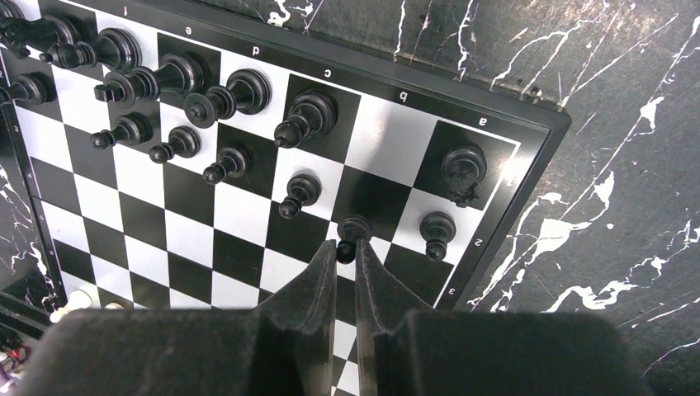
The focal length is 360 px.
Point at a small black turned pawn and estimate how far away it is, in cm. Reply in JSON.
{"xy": [438, 227], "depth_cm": 15.3}
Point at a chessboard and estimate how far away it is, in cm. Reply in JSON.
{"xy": [163, 239], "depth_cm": 21.6}
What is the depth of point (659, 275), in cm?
16.1
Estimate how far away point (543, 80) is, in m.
0.138
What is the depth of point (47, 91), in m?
0.186
